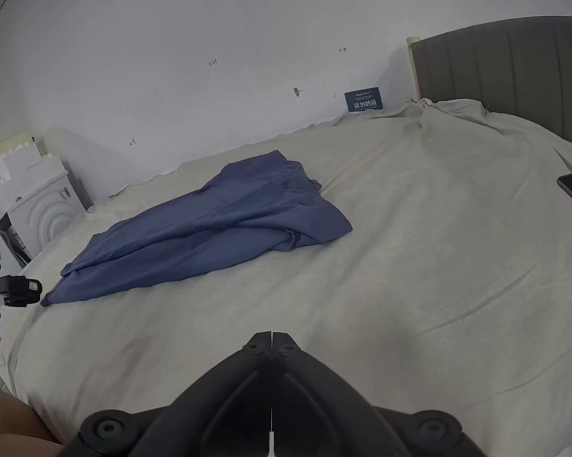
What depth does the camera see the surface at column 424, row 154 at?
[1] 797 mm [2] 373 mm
2
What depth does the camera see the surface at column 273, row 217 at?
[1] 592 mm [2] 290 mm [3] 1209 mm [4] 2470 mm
2
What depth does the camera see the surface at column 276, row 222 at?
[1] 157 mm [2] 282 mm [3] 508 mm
2
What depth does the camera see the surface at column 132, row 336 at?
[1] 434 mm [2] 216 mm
2
